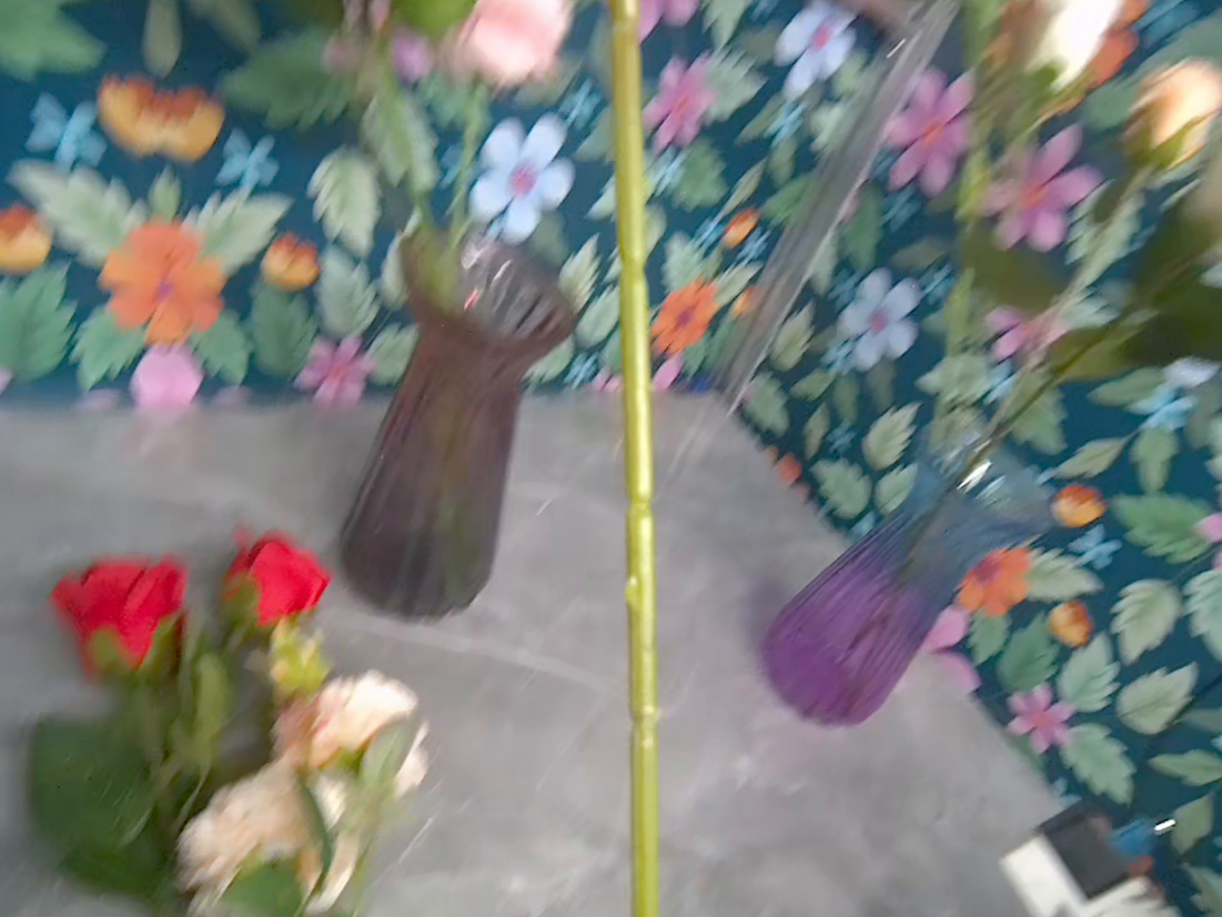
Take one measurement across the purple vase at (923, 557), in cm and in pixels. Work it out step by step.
Actual size ≈ 23.5 cm
Opposite edges: (789, 703), (1013, 460)
Size in the image = √((1013 − 789)² + (703 − 460)²) = 330 px
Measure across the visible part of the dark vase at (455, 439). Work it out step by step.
Actual size ≈ 22.3 cm
Opposite edges: (419, 616), (497, 242)
Size in the image = √((497 − 419)² + (616 − 242)²) = 382 px
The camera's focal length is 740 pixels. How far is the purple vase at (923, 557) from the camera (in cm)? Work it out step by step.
Depth = focal length × actual size ÷ size in the image = 740 × 23.5 ÷ 330 = 52.7 cm
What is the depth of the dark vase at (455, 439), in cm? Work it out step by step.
Depth = focal length × actual size ÷ size in the image = 740 × 22.3 ÷ 382 = 43.2 cm
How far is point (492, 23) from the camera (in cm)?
33.0
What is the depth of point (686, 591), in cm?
63.7
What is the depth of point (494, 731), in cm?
47.0
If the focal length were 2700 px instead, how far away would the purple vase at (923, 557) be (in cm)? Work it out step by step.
Depth = focal length × actual size ÷ size in the image = 2700 × 23.5 ÷ 330 = 192.3 cm
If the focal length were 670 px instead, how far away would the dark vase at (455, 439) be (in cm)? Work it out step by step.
Depth = focal length × actual size ÷ size in the image = 670 × 22.3 ÷ 382 = 39.1 cm
